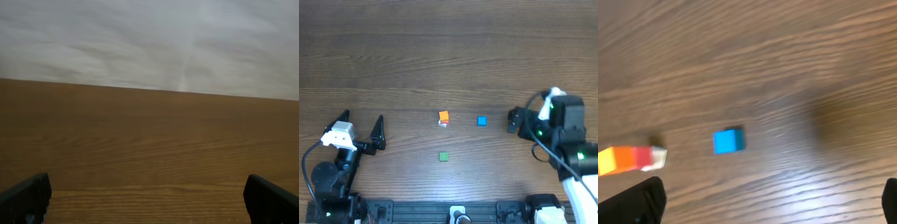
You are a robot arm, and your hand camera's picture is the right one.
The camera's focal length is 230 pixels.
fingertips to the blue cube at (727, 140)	17.3 centimetres.
